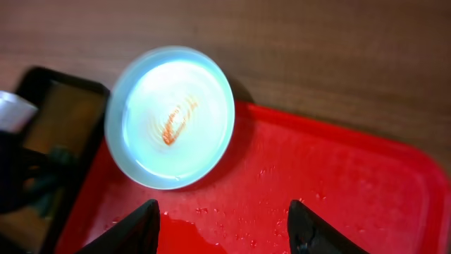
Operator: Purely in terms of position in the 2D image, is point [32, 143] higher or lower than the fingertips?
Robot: higher
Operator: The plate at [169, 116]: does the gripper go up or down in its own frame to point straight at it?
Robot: down
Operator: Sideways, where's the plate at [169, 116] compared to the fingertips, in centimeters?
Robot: left 8 centimeters
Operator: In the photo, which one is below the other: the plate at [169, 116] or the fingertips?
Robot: the fingertips
